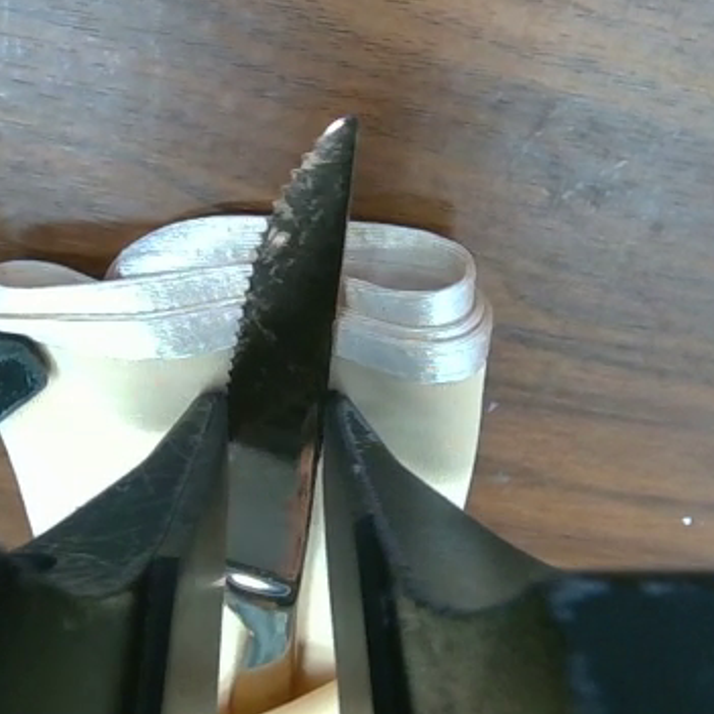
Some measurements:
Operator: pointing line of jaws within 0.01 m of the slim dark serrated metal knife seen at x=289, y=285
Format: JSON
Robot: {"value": false}
